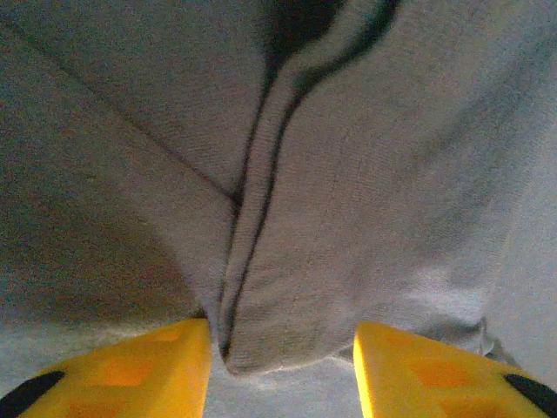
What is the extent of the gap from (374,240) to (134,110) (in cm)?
7.3

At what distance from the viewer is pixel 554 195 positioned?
0.417 ft

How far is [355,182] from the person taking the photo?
8.7cm

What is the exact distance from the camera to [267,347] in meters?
0.109

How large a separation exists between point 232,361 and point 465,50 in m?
0.105

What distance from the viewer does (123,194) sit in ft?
0.230

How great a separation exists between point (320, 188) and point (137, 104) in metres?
0.045

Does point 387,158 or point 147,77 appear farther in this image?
point 387,158

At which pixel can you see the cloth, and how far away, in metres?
[262,288], 0.096 metres

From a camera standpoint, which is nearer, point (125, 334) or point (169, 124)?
point (169, 124)

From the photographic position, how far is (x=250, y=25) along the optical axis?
0.061m

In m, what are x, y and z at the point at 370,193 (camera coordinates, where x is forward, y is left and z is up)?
(0.091, -0.025, 0.005)

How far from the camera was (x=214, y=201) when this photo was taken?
7.8 cm

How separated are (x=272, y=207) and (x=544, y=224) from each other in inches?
4.75

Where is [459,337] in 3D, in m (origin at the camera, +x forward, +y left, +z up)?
(0.156, -0.084, -0.058)

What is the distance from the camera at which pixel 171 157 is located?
2.73 inches

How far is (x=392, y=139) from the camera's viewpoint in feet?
0.276

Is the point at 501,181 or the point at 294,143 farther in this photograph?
the point at 501,181
